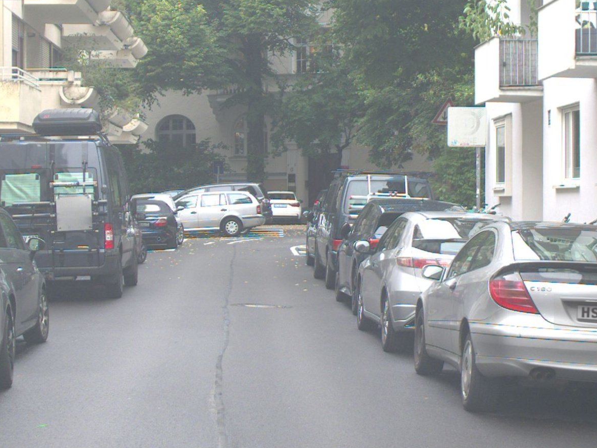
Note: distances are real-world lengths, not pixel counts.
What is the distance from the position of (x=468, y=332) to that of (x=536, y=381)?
1379mm

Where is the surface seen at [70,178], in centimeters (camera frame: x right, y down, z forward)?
(-332, -65, 2526)

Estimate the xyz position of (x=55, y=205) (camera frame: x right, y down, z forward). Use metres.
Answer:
(-3.51, -0.26, 25.06)

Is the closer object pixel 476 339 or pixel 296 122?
pixel 476 339

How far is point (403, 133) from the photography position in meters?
68.8

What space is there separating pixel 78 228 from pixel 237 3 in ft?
159

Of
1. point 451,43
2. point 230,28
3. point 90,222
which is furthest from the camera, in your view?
point 230,28

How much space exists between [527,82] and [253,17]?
130ft

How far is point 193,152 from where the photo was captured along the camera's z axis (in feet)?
254

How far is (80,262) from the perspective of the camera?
987 inches

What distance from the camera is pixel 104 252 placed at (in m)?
25.1

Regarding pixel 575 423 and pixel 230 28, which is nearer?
pixel 575 423

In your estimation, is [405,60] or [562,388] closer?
[562,388]

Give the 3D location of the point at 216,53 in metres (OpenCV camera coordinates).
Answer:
(-3.27, -6.76, 69.45)

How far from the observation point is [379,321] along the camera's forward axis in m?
20.4

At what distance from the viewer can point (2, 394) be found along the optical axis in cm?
1360

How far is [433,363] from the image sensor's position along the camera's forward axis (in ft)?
52.2

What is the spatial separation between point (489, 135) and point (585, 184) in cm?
777

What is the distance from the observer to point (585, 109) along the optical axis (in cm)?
2938

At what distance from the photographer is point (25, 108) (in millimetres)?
33944

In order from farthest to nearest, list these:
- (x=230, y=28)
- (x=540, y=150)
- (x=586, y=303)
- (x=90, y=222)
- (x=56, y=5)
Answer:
(x=230, y=28)
(x=56, y=5)
(x=540, y=150)
(x=90, y=222)
(x=586, y=303)

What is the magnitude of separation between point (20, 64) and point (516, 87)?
1351 cm

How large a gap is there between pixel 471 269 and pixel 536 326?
8.11 feet
